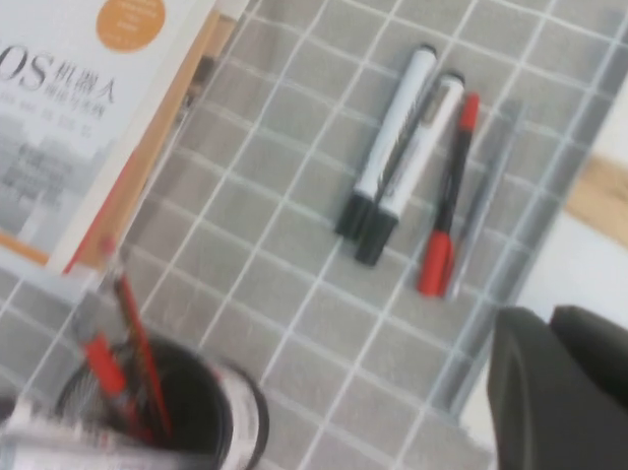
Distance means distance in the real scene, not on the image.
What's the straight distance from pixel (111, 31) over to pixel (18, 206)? 133 millimeters.
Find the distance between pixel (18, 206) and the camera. 400 millimeters.
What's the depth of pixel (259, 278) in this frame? 407 millimeters.
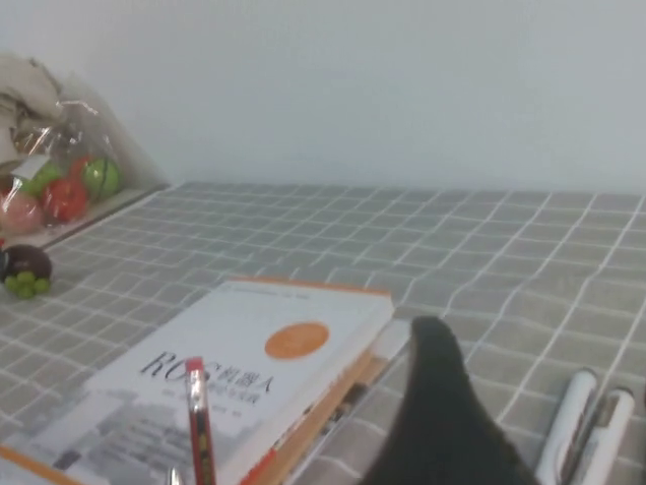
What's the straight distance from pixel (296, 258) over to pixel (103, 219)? 483 millimeters.
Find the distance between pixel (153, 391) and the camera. 447 millimeters.
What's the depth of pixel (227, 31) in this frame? 908 millimeters.
